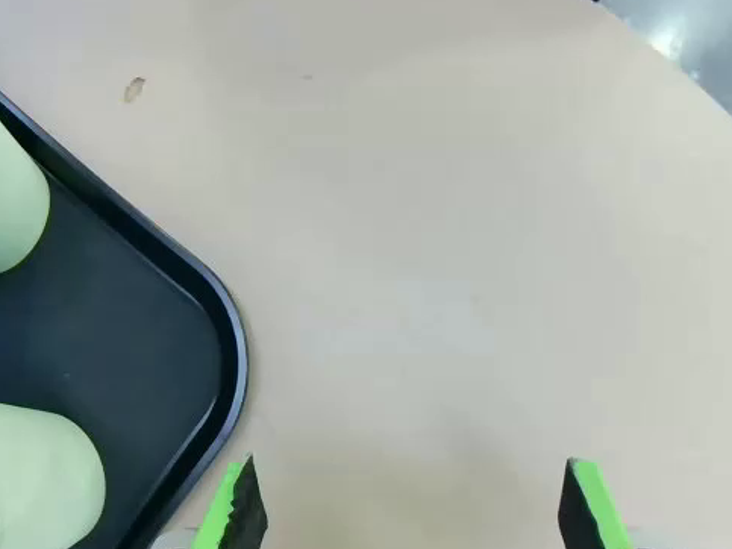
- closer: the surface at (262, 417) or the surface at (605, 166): the surface at (262, 417)
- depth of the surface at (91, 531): 21.8 centimeters
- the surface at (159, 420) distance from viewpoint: 23.4 centimeters
